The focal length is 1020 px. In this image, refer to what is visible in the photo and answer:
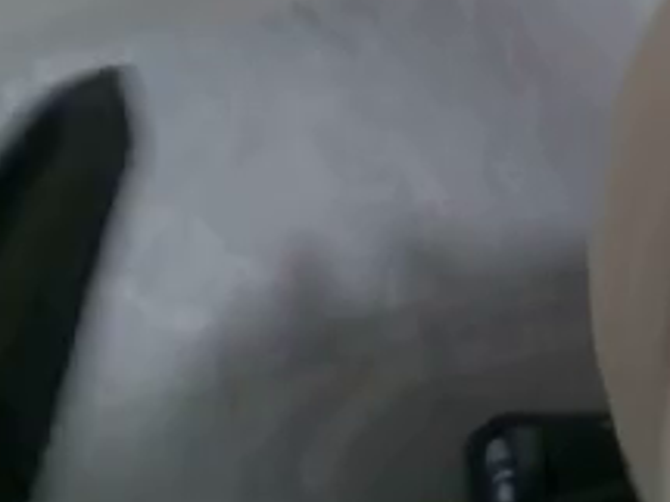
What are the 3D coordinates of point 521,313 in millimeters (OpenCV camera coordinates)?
(128, 41, 689)

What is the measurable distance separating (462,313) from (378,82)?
0.545 ft

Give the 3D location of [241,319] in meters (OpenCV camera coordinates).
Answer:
(-0.061, 0.044, 0.693)

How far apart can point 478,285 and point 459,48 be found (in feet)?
0.529

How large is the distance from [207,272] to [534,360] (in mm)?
229

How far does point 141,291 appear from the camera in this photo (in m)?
0.692

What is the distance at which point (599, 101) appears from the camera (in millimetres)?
675

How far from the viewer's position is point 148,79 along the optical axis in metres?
0.674

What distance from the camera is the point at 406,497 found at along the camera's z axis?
2.307 ft

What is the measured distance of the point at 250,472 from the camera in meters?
0.703

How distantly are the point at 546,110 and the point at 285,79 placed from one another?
0.586 feet

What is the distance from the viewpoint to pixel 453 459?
0.701 meters

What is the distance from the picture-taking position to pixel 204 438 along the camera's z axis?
70.1 cm

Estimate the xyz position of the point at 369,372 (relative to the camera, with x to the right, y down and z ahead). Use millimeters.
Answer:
(24, 80, 695)

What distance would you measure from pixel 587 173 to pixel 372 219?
0.150 metres

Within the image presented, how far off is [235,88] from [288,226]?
0.323ft

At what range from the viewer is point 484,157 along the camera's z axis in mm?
680

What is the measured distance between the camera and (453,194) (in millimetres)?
683
